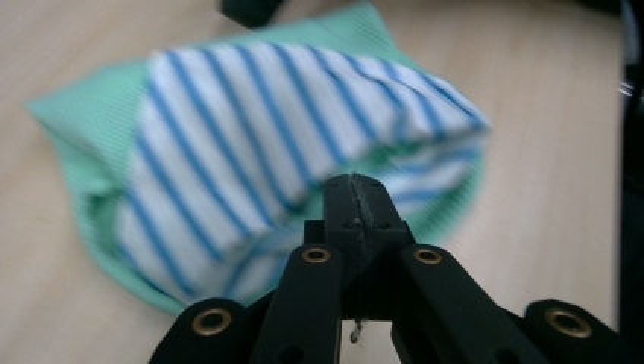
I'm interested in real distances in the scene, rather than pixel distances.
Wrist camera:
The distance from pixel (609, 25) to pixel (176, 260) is 30 centimeters.
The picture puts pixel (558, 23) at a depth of 22 centimeters.
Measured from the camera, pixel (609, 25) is 22 centimeters away.
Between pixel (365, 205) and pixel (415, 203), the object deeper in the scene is pixel (415, 203).
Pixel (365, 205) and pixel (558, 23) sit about 23 centimeters from each other.
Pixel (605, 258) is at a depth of 15 centimeters.
